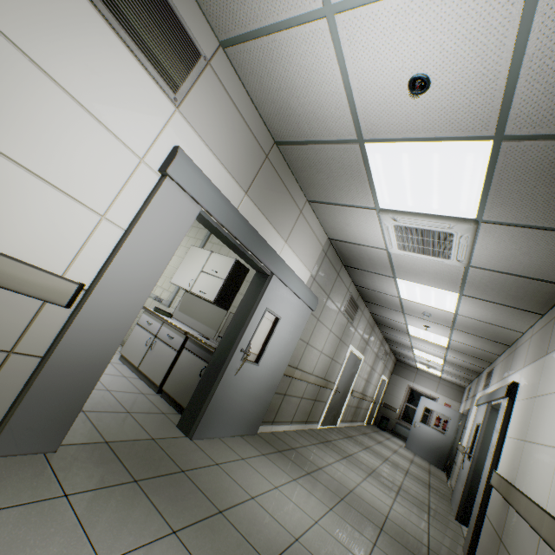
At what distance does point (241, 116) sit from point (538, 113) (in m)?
2.21

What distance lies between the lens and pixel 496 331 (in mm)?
5039

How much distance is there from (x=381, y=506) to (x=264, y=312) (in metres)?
3.24

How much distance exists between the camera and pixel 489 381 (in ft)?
21.3

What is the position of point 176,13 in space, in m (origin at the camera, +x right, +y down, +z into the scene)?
(-0.71, -1.85, 1.94)

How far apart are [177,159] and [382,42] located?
5.13 ft

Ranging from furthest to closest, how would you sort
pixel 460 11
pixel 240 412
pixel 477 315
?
pixel 477 315
pixel 240 412
pixel 460 11

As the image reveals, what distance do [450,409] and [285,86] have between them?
11849 mm

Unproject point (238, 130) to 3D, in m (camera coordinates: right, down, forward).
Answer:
(-0.37, -1.39, 2.63)

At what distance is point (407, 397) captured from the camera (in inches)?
533

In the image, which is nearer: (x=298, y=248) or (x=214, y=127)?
(x=214, y=127)

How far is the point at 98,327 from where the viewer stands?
200cm

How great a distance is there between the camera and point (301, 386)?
539 centimetres

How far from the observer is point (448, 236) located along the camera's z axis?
3074 mm

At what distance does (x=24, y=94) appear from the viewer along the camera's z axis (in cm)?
147

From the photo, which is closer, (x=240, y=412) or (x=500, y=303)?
(x=240, y=412)

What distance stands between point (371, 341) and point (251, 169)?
7.61 meters

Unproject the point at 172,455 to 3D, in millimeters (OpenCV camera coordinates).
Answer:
(-1003, 1697, 2643)

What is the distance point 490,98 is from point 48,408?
11.5 feet

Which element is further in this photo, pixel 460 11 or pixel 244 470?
pixel 244 470

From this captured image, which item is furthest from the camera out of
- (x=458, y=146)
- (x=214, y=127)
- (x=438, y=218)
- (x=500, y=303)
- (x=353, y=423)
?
(x=353, y=423)

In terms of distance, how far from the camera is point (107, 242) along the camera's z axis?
1.98 metres

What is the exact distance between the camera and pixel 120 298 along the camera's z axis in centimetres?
207
